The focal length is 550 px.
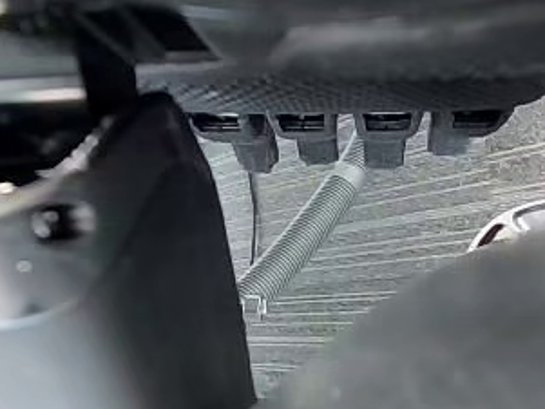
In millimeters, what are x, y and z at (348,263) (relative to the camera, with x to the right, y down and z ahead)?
(113, 90, 818)

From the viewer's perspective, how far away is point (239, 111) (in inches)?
3.79

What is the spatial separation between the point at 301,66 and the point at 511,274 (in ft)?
0.161

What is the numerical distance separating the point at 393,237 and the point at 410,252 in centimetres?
3.3

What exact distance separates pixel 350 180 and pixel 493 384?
24.36 inches

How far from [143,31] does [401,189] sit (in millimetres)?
710

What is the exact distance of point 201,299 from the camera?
0.064 meters

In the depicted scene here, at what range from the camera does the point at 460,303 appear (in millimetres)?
82

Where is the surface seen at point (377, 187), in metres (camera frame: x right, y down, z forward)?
(0.148, -0.024, 0.776)

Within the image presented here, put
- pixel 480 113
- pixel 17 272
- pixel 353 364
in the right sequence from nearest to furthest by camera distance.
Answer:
1. pixel 17 272
2. pixel 353 364
3. pixel 480 113

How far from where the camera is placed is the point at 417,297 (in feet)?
0.286

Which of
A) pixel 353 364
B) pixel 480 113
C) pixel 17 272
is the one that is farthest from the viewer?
pixel 480 113

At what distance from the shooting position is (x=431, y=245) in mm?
716

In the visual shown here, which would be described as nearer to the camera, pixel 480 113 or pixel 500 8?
pixel 500 8

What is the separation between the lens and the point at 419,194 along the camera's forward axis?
72.9 cm

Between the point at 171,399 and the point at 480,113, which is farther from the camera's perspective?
the point at 480,113

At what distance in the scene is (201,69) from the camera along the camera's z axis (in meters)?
0.075

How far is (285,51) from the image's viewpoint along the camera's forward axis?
0.065m

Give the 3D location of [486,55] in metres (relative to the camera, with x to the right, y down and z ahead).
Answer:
(0.025, -0.017, 0.064)

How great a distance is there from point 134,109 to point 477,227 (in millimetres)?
665

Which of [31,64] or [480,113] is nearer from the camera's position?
[31,64]

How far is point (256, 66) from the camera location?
0.235 feet
